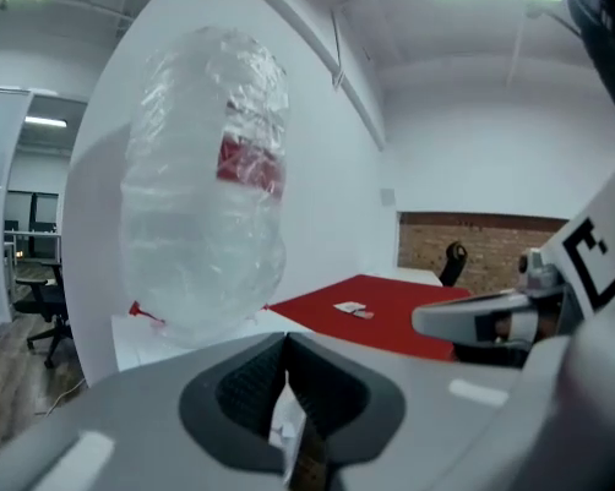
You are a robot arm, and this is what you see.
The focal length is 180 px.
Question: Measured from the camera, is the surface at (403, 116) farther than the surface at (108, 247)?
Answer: Yes

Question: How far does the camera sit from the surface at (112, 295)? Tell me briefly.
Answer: Estimated at 9.1in.

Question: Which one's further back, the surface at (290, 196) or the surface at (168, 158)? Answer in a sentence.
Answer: The surface at (290, 196), it's more distant.

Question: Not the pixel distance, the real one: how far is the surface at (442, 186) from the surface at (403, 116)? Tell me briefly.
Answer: Best guess: 34.4in.

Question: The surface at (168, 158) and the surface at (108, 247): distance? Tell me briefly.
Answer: Looks like 9.6in.

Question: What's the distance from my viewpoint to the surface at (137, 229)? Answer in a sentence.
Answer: The camera is 6.2in from the surface at (137, 229).

